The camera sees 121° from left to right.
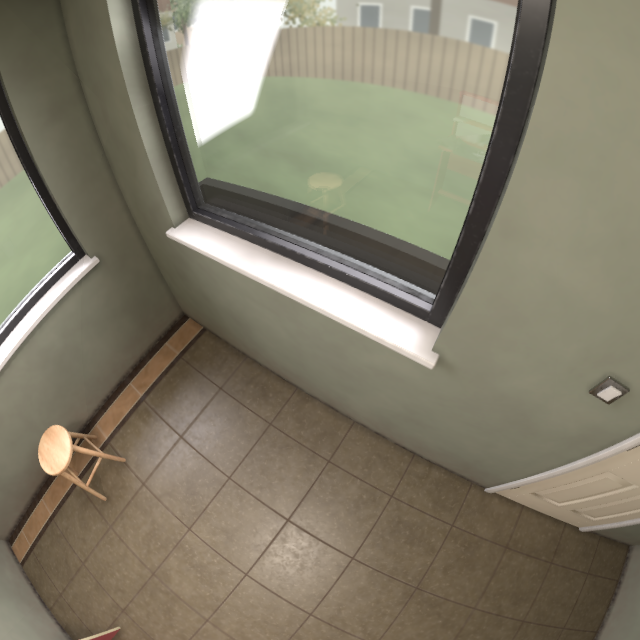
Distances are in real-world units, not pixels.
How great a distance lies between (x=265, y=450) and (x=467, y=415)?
1.113 meters

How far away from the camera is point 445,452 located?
1298mm

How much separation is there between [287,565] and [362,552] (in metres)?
0.393

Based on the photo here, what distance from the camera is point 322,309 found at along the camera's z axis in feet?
3.030

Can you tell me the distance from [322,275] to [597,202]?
0.815 metres

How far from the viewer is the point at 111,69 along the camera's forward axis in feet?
2.040

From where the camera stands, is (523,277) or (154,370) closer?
(523,277)

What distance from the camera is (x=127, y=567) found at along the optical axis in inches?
43.23

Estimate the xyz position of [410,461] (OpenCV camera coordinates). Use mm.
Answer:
(506, 791, 1524)

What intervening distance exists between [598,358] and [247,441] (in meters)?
1.658

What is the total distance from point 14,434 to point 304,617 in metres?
1.935

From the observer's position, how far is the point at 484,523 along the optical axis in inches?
49.75

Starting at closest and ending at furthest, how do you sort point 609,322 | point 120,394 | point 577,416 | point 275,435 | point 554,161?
1. point 554,161
2. point 609,322
3. point 577,416
4. point 275,435
5. point 120,394

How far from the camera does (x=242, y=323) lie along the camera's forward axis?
60.52 inches

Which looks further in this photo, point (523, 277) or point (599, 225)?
point (523, 277)

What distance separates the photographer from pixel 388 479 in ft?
4.831

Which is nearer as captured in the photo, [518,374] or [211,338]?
[518,374]

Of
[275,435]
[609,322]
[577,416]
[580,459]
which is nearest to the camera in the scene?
[609,322]

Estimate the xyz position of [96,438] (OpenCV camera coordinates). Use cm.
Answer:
(-150.8, 79.9, 155.7)

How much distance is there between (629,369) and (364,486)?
4.507ft

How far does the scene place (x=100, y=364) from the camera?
1.592 meters

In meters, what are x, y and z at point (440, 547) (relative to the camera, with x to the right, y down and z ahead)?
(0.644, 1.215, 1.218)

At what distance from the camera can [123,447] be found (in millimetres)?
1549
